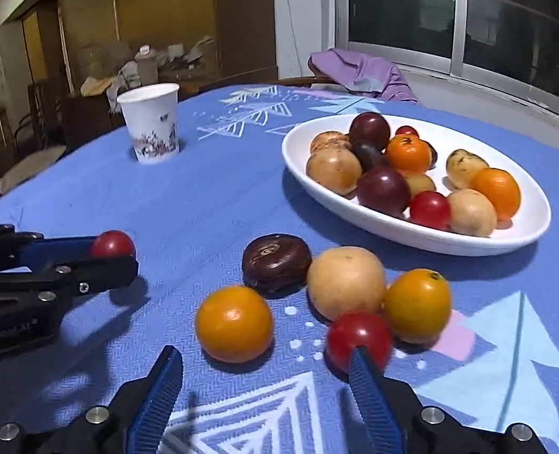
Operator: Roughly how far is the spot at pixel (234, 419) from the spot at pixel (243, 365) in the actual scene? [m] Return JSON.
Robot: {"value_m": 0.030}
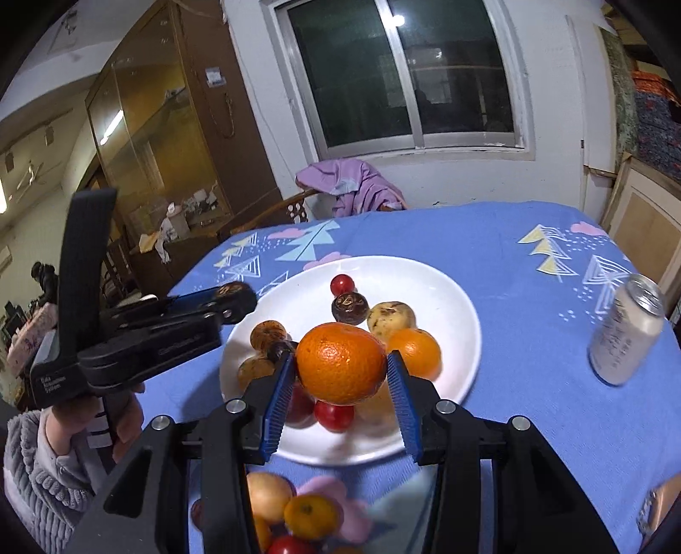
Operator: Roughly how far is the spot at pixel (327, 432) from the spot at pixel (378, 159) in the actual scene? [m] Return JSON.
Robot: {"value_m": 1.291}
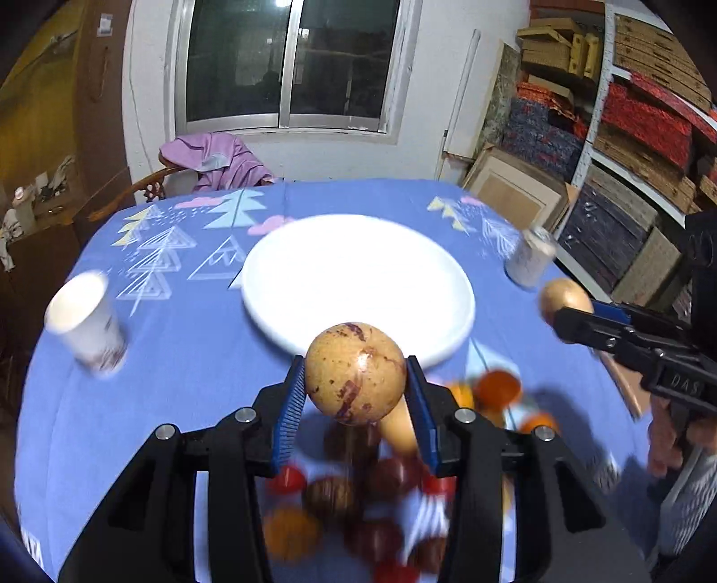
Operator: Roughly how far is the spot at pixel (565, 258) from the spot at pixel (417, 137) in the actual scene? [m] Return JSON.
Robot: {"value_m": 0.985}
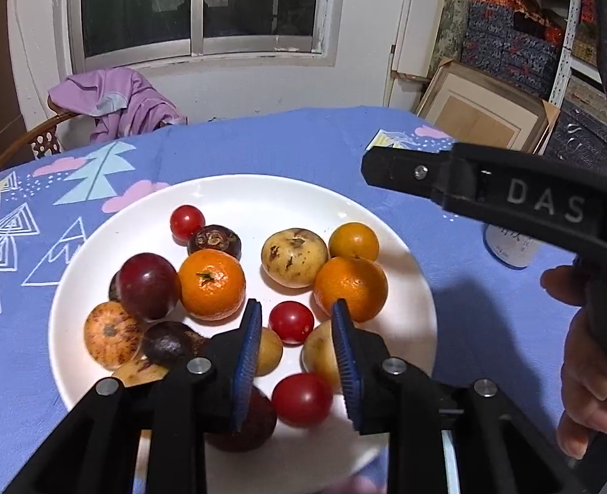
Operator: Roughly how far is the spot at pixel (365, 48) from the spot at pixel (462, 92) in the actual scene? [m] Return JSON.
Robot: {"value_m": 0.475}
